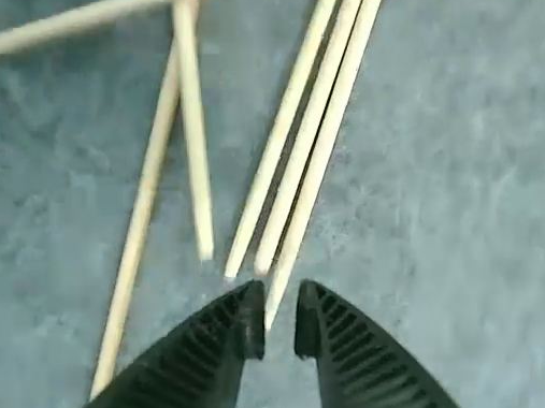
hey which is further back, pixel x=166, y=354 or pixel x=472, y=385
pixel x=472, y=385
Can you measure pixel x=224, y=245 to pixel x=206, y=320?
about 2.2 inches
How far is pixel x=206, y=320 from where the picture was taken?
about 4.4 inches
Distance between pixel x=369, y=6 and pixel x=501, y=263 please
about 4.0 inches
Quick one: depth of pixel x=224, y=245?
about 6.6 inches
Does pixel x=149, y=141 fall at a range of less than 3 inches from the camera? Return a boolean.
false
